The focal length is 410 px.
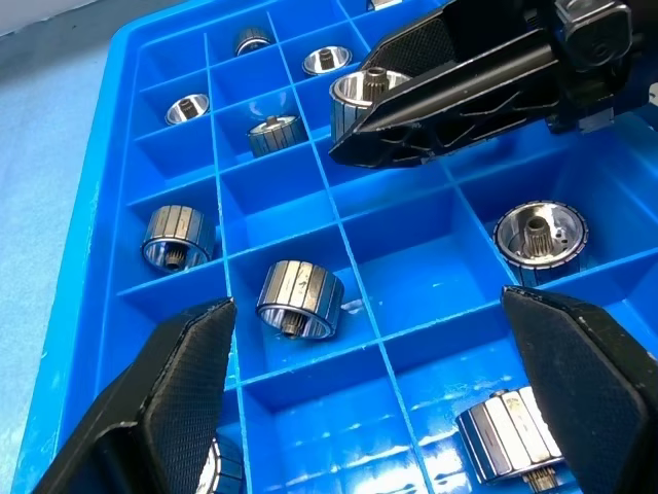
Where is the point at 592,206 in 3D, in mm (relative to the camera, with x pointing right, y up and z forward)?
(107, 18, 164)

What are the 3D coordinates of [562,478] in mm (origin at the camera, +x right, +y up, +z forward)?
(68, -67, 117)

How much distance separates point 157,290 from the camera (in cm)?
16.6

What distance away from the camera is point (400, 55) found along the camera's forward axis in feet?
0.54

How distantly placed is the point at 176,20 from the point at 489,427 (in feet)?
0.98

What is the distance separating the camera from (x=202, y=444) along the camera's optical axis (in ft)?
0.26

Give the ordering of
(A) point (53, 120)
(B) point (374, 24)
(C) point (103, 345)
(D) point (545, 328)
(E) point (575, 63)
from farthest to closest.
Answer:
(A) point (53, 120) → (B) point (374, 24) → (C) point (103, 345) → (E) point (575, 63) → (D) point (545, 328)

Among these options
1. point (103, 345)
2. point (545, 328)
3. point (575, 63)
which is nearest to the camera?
point (545, 328)

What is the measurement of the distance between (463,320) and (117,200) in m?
0.16

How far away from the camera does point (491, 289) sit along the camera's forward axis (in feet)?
0.52

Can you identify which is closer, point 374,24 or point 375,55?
point 375,55

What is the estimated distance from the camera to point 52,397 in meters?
0.12

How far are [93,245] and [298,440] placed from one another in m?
0.11

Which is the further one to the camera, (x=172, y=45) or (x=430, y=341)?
(x=172, y=45)

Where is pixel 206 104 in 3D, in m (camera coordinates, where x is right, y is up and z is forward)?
(-0.075, 0.089, 0.245)

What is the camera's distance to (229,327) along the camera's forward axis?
9.8 cm

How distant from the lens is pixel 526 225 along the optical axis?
158 millimetres

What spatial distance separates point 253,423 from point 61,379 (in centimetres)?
6.2

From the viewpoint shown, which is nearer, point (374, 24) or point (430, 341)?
point (430, 341)

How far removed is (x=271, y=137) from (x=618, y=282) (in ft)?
0.56

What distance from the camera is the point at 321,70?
0.24m

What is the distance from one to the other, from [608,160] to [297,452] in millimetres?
160

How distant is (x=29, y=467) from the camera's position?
0.11 m
